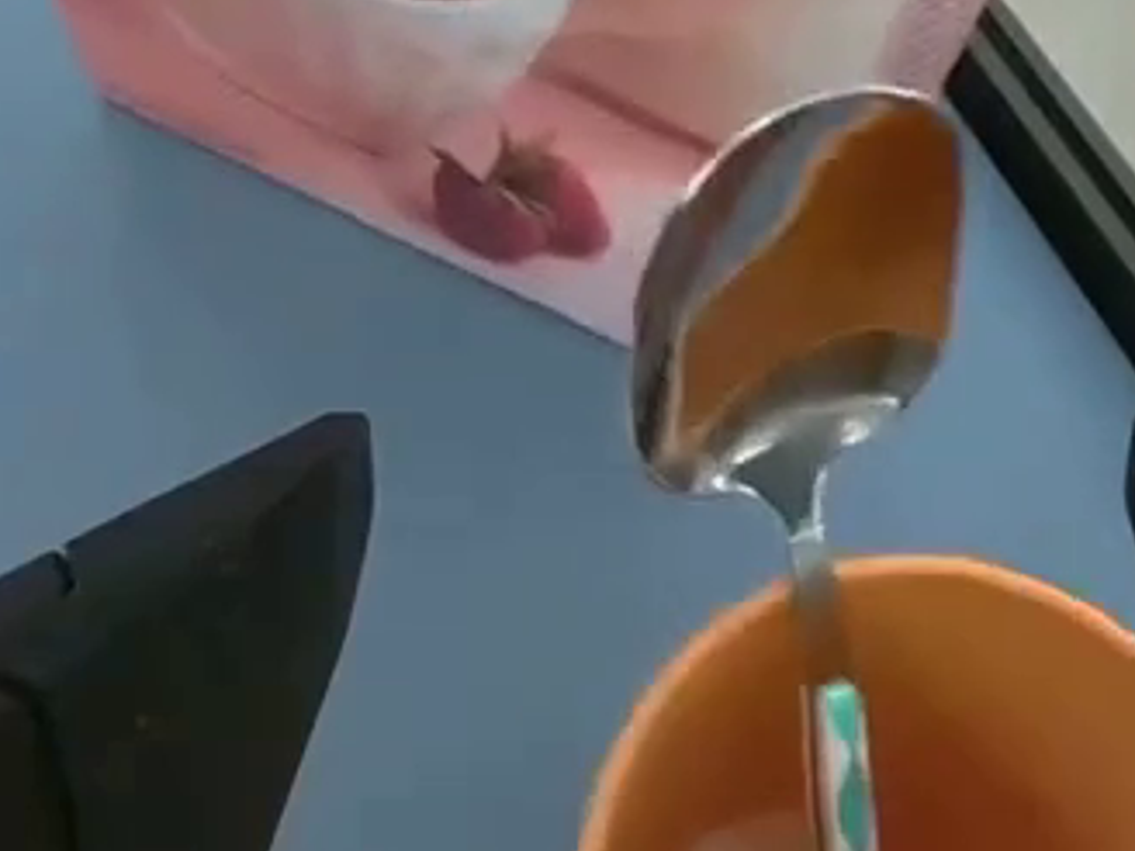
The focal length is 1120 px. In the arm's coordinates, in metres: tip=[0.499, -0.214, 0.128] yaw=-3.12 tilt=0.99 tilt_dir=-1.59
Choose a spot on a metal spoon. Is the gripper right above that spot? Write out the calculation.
Metal spoon: at (804, 292)
Going straight down, the gripper lands at: (739, 451)
Error right in the image ≈ 0.003 m
Error up in the image ≈ 0.007 m
Image right, in the arm's axes = (cos(yaw), sin(yaw)) = (cos(-3.12), sin(-3.12)) = (-1.000, -0.022)
Image up, in the arm's axes = (-sin(yaw), cos(yaw)) = (0.022, -1.000)
Move = error right · image right + error up · image up = 0.003 · (-1.000, -0.022) + 0.007 · (0.022, -1.000) = (-0.003, -0.007) m
New position = tip + move = (0.499, -0.214) + (-0.003, -0.007) = (0.496, -0.221) m
Length of the move = √((-0.003)² + (-0.007)²) = 0.008 m
Lined up (within 0.02 m)? 0.008 < 0.02, so yes
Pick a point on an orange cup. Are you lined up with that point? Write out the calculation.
Orange cup: at (915, 738)
Going straight down, the gripper lands at: (739, 451)
Error right in the image ≈ 0.032 m
Error up in the image ≈ -0.013 m
Image right, in the arm's axes = (cos(yaw), sin(yaw)) = (cos(-3.12), sin(-3.12)) = (-1.000, -0.022)
Image up, in the arm's axes = (-sin(yaw), cos(yaw)) = (0.022, -1.000)
Move = error right · image right + error up · image up = 0.032 · (-1.000, -0.022) + (-0.013) · (0.022, -1.000) = (-0.032, 0.012) m
New position = tip + move = (0.499, -0.214) + (-0.032, 0.012) = (0.467, -0.202) m
Length of the move = √((-0.032)² + 0.012²) = 0.034 m
Lined up (within 0.02 m)? 0.034 ≥ 0.02, so no
